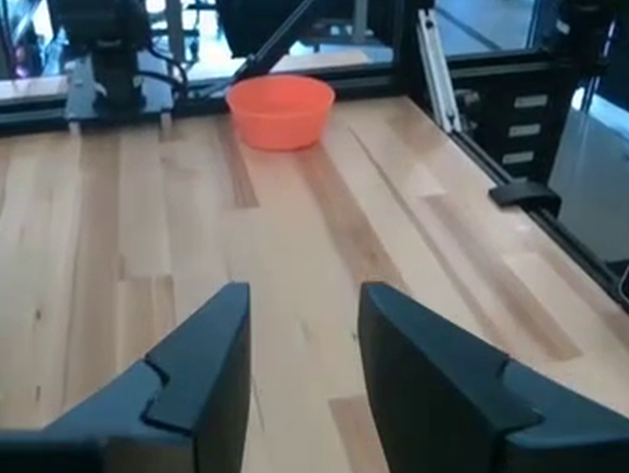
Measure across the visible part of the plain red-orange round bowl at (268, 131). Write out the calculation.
Real span ≈ 10.4 cm
Edges: (231, 112), (328, 112)
Apparent span = 328 − 231 = 97 px
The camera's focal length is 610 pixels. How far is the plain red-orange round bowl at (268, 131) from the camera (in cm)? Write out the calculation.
Depth = focal length × real span ÷ apparent span = 610 × 10.4 ÷ 97 = 65.4 cm
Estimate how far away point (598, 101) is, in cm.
274.9
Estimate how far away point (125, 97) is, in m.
0.72
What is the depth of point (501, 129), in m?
0.82
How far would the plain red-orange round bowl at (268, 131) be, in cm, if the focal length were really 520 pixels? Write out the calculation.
Depth = focal length × real span ÷ apparent span = 520 × 10.4 ÷ 97 = 55.8 cm
